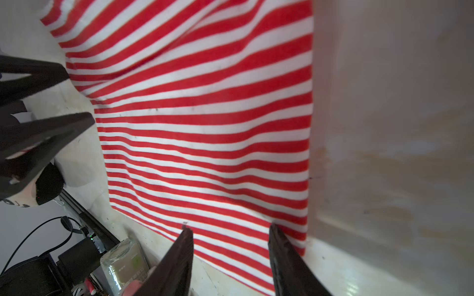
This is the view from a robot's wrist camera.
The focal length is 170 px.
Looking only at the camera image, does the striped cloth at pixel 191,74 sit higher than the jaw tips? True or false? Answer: True.
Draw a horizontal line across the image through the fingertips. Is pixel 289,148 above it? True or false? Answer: True.
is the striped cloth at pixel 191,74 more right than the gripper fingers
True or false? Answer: False.
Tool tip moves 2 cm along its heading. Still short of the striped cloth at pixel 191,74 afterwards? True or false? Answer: True.
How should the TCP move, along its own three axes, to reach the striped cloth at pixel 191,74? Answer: Left by 1.9 cm / up by 7.7 cm / forward by 3.2 cm.
